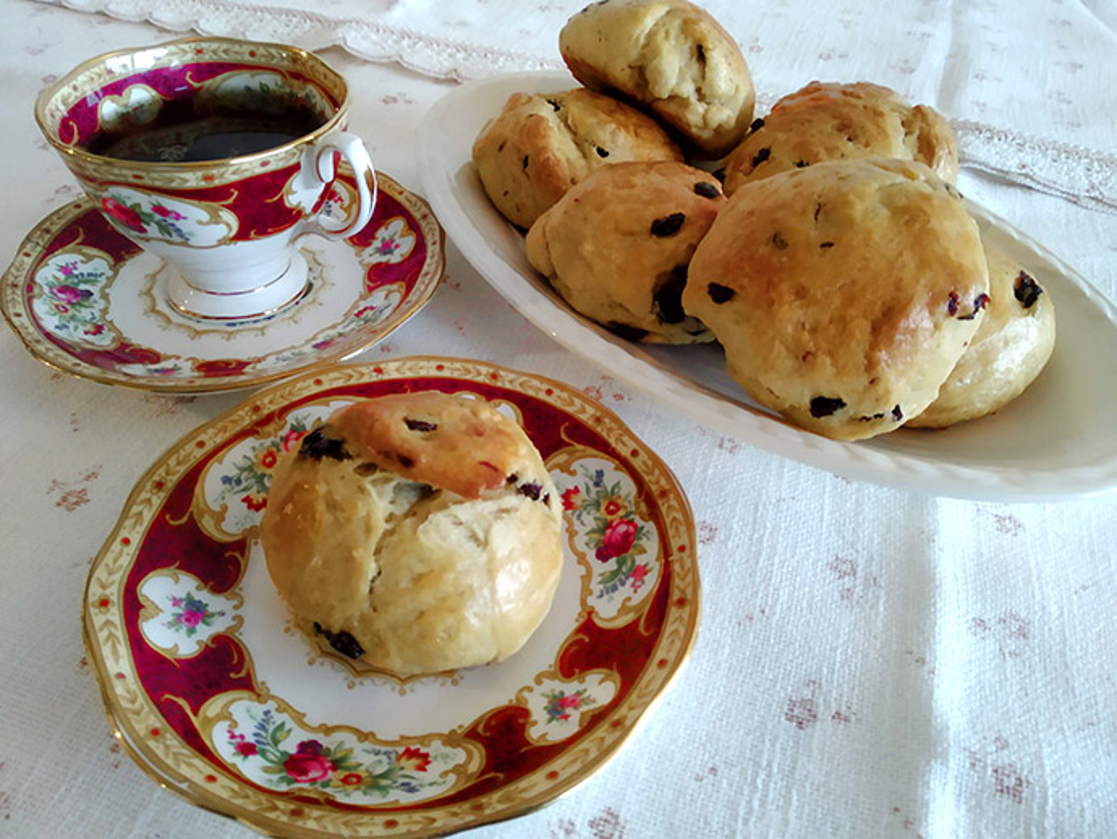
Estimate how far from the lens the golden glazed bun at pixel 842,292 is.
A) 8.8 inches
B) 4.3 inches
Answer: A
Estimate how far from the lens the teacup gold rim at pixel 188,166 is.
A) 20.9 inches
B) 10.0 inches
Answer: B
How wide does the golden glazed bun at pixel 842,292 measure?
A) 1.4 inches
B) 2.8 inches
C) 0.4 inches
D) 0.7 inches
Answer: B
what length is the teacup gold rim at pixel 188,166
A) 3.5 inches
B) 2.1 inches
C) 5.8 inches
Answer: A
